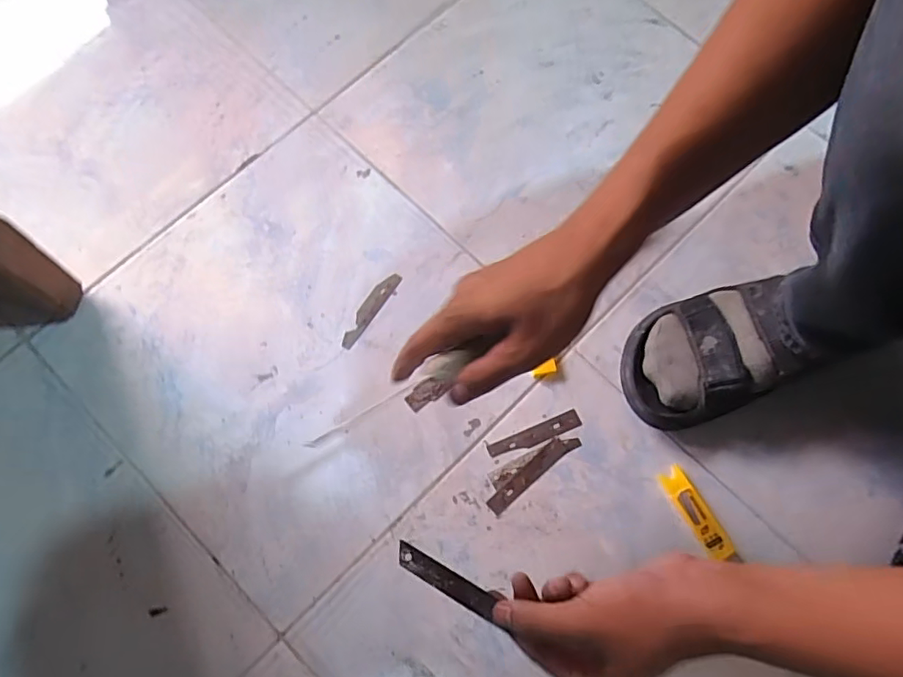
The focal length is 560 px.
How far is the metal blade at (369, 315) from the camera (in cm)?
58.3
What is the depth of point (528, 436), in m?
0.553
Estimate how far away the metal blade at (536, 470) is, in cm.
54.8
